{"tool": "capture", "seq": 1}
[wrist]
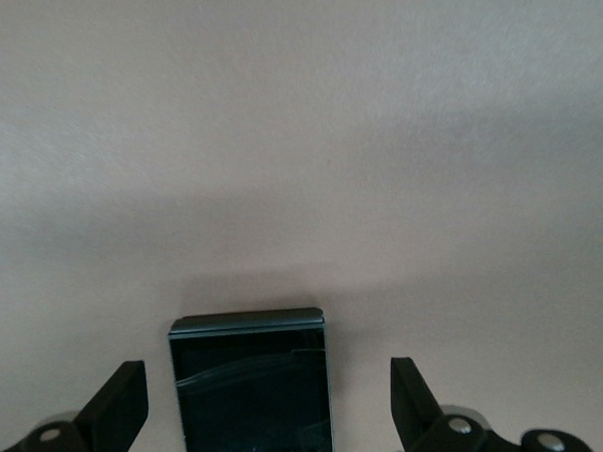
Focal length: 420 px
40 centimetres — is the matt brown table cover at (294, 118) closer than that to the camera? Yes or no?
yes
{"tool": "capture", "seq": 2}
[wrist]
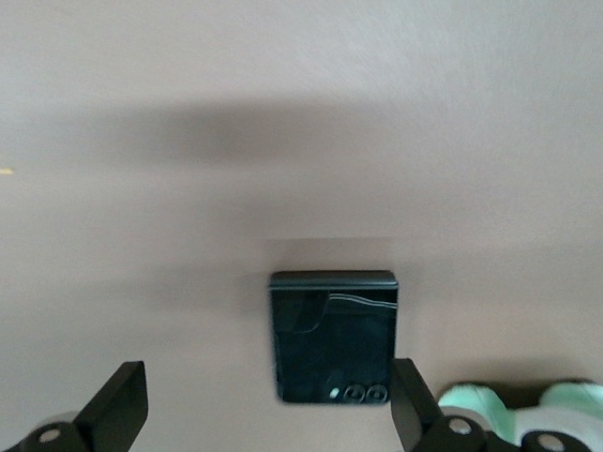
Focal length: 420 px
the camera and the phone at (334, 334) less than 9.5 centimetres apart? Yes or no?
no
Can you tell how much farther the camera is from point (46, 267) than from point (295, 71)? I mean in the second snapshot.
~4.2 centimetres
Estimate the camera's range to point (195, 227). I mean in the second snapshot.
~23.4 centimetres
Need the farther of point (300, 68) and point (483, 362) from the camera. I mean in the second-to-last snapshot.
point (483, 362)
